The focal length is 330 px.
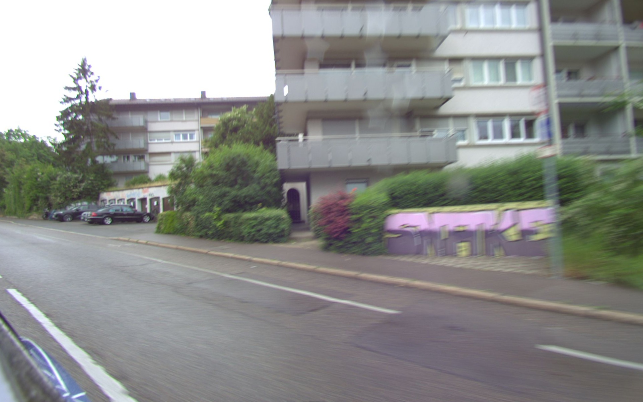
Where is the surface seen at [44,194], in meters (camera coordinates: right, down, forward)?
(-31.31, -0.64, 38.47)

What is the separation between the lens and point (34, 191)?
38.1m

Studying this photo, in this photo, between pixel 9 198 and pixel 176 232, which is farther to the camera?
pixel 9 198

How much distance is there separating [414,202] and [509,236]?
2.77 meters

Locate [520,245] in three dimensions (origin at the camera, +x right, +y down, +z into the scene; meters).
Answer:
(4.64, 1.01, 7.60)

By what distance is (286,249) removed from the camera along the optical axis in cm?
1074

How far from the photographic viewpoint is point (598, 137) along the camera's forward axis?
1823cm

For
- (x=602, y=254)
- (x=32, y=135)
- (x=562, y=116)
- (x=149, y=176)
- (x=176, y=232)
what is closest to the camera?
(x=602, y=254)

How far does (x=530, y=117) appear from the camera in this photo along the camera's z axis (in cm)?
1681

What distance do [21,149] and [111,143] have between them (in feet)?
131

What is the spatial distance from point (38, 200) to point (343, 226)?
142ft

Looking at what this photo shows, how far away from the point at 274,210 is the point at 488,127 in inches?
561

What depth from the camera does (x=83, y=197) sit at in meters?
38.1

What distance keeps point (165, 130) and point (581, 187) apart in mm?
46449

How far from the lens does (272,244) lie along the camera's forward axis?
1216cm

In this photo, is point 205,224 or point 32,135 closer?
point 205,224

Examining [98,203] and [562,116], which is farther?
[98,203]

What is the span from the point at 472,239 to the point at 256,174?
10533 mm

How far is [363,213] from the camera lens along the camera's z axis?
938 centimetres

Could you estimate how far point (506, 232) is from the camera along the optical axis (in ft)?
25.5

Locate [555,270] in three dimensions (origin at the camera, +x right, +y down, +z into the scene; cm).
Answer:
(465, 134, 651)

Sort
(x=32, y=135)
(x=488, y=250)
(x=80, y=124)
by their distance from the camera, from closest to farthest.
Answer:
1. (x=488, y=250)
2. (x=80, y=124)
3. (x=32, y=135)

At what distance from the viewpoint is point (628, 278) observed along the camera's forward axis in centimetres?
562
